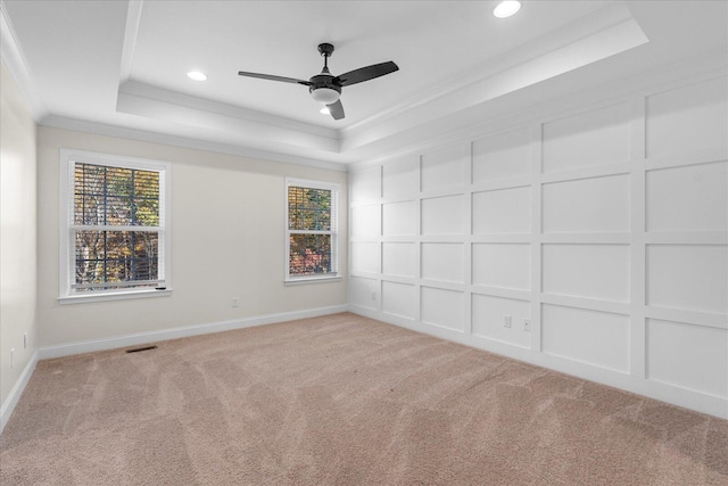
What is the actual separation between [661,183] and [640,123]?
0.50m

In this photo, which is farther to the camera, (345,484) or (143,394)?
(143,394)

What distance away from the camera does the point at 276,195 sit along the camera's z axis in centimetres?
510

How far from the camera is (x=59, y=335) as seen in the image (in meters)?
3.63

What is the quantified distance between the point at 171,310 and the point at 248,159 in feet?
7.04

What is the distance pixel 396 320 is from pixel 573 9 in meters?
3.79

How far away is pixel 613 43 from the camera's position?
2436 millimetres

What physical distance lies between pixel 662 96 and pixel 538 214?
4.08ft

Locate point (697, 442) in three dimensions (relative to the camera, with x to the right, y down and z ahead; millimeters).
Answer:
(1986, 1184, 2121)

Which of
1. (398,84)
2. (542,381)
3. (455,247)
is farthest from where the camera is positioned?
(455,247)

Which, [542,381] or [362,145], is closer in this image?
[542,381]

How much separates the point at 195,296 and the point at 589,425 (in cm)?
417

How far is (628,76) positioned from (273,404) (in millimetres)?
3638

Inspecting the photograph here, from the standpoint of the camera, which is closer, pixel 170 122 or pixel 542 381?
pixel 542 381

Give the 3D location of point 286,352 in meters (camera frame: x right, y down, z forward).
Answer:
(-0.83, 1.16, 3.78)

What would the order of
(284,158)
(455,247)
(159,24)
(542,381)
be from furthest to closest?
(284,158), (455,247), (542,381), (159,24)

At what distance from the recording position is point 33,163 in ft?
10.9

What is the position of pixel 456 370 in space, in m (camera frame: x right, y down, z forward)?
(0.85, 1.17, 3.26)

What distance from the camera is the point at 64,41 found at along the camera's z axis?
2.25 metres

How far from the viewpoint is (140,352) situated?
378cm

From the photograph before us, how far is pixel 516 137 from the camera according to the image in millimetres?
3582

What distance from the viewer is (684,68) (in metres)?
2.54

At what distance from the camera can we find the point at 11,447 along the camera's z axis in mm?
2051
